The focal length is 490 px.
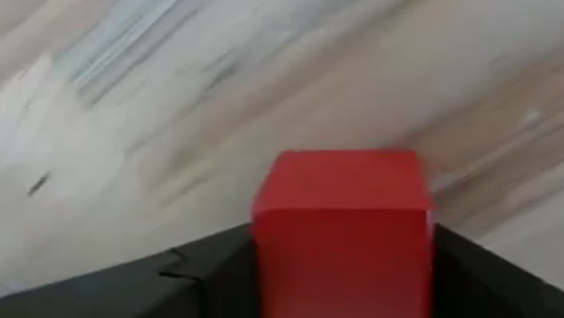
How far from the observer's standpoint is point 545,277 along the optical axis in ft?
0.355

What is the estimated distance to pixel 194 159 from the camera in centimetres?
11.2

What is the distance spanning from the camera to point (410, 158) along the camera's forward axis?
9.9 centimetres

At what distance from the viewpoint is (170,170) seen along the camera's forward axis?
0.374ft

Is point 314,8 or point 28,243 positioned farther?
point 28,243

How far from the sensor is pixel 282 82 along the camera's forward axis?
103mm

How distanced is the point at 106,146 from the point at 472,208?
83mm

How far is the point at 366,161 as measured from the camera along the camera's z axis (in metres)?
0.098

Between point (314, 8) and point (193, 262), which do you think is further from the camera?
point (314, 8)

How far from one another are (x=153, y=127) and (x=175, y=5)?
0.027 meters

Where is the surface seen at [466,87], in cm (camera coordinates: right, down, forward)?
(3.7, -1.4, 9.7)

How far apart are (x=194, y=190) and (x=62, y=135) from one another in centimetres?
3.3

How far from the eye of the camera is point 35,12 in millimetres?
106

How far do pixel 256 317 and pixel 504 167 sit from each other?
0.195 ft

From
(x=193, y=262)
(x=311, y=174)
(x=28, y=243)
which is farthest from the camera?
(x=28, y=243)

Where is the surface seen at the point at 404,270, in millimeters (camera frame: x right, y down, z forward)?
(20, 19, 81)

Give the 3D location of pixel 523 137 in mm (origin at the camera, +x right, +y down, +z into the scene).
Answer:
(50, -4, 99)

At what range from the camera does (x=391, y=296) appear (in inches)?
3.28

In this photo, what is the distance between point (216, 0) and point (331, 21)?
0.93 inches

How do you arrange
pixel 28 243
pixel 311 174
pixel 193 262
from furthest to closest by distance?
1. pixel 28 243
2. pixel 311 174
3. pixel 193 262

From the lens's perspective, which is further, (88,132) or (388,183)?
(88,132)

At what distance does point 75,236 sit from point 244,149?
0.167 ft

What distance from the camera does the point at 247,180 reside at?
0.112 metres
